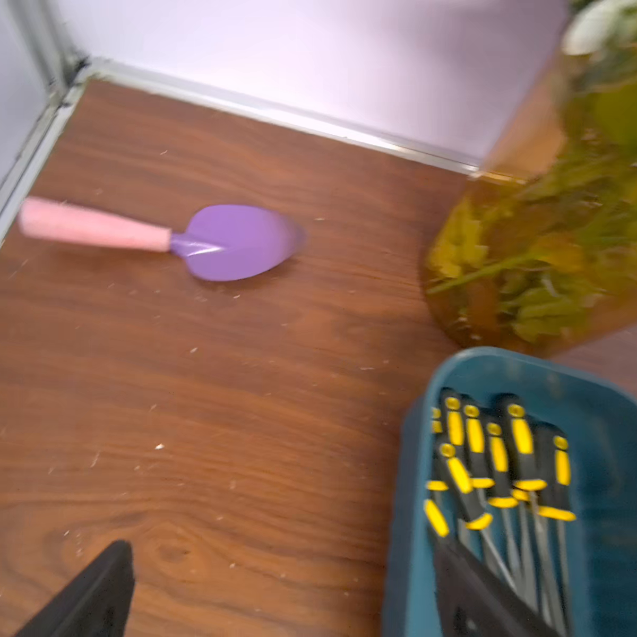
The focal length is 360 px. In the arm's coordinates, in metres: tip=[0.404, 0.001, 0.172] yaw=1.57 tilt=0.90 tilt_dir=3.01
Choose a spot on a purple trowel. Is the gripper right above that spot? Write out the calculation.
Purple trowel: pixel (234, 242)
Spot straight below the gripper: (243, 527)
Offset right in the image ≈ -0.015 m
Offset up in the image ≈ 0.208 m
Image right, in the arm's axes = (cos(yaw), sin(yaw)) = (cos(1.57), sin(1.57)) = (0.001, 1.000)
Image up, in the arm's axes = (-sin(yaw), cos(yaw)) = (-1.000, 0.001)
Move = offset right × image right + offset up × image up = -0.015 × (0.001, 1.000) + 0.208 × (-1.000, 0.001) = (-0.208, -0.015) m
Goal = tip + move = (0.404, 0.001) + (-0.208, -0.015) = (0.196, -0.014) m
Length of the move = √((-0.208)² + (-0.015)²) = 0.209 m
Lined up (within 0.02 m)? 0.209 ≥ 0.02, so no
